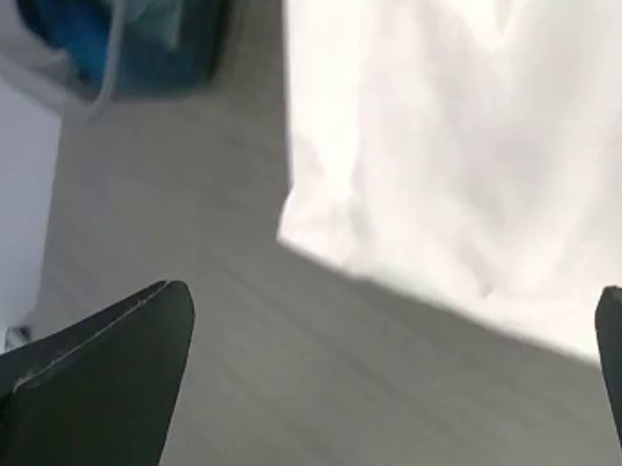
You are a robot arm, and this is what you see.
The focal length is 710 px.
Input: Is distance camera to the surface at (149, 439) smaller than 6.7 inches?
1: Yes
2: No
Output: 1: Yes
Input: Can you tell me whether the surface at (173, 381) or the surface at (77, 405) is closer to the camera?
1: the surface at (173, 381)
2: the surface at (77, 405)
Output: 2: the surface at (77, 405)
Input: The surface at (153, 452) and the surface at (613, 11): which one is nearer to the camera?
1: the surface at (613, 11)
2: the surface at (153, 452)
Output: 2: the surface at (153, 452)
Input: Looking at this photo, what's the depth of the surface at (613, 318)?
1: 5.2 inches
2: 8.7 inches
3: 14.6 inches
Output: 1: 5.2 inches
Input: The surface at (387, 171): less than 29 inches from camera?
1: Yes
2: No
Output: 1: Yes
